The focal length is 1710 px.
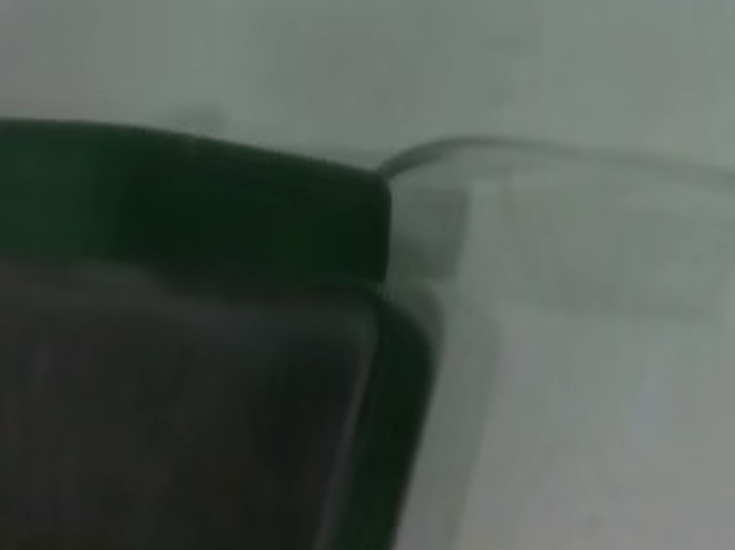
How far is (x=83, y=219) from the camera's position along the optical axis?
0.692 ft

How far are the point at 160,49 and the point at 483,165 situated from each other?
78 millimetres

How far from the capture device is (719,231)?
25.1 centimetres

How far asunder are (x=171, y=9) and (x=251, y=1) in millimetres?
18

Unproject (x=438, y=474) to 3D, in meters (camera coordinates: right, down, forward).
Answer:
(0.011, 0.030, 0.260)

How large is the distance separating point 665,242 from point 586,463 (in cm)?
3.5

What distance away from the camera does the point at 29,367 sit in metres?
0.298

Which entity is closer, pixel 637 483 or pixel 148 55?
pixel 637 483

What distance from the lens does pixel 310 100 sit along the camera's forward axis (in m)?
0.301

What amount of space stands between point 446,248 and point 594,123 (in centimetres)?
3.1

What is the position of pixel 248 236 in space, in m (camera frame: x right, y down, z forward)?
(-0.016, -0.005, 0.234)

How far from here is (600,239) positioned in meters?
0.261

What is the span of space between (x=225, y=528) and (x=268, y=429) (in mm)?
16

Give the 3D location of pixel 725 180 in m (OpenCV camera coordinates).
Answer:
(0.053, -0.014, 0.254)

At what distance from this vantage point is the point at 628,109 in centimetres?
26.7

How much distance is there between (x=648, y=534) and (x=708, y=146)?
60 millimetres

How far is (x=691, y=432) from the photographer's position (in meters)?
0.241

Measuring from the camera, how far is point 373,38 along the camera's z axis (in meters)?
0.299

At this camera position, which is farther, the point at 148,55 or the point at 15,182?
the point at 148,55

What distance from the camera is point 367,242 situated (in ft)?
0.858
